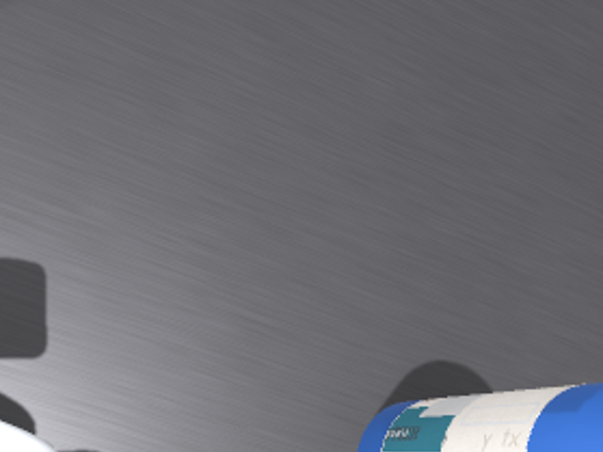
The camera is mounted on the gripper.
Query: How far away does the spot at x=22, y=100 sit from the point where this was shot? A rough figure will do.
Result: about 10 inches
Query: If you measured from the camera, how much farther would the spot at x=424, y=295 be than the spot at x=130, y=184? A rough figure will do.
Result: about 2 inches
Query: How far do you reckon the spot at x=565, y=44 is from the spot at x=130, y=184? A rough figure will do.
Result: about 9 inches
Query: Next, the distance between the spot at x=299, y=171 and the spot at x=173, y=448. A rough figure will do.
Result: about 5 inches
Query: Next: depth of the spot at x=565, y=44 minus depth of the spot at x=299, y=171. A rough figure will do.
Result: about 3 inches
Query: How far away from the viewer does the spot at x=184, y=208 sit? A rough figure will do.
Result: about 10 inches
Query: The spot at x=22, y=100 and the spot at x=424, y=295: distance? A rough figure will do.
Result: about 7 inches
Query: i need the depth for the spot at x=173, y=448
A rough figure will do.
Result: about 9 inches
